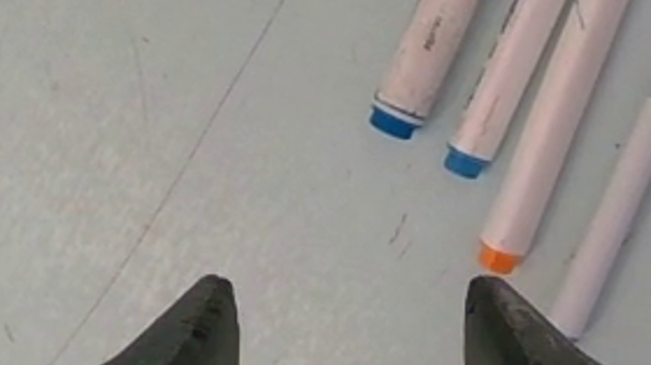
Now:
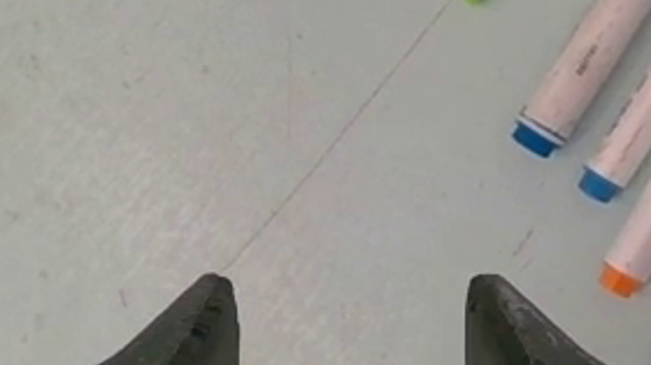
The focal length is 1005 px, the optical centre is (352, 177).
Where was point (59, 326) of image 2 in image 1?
out of view
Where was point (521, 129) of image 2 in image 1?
[377, 113]
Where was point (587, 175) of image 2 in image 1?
[451, 153]
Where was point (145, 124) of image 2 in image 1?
[2, 151]
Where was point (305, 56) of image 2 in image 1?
[153, 61]
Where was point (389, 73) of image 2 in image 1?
[240, 68]
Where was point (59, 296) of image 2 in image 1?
out of view
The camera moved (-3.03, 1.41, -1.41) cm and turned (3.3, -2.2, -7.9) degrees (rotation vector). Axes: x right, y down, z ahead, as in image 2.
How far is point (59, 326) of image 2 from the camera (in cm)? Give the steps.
Same point in image 1: out of view, so can't triangulate
Depth ~ 36.6 cm
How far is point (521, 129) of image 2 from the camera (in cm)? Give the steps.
Same point in image 1: (377, 113)
Lens distortion: small
With the camera's turn undone = (377, 113) rotated by (-3.3, 2.2, 7.9) degrees = (420, 177)
Shift in x = 420 - 521 = -101 px
Pixels from centre = 420 - 352 = 68 px
Depth = (focal length * move right - pixels from centre * move ahead) / shift = (1005 * (-3.03) - 68 * (-1.41)) / (-101) = (-3045.15 - (-95.88)) / (-101) = -2949.27 / (-101) = 29.2 cm
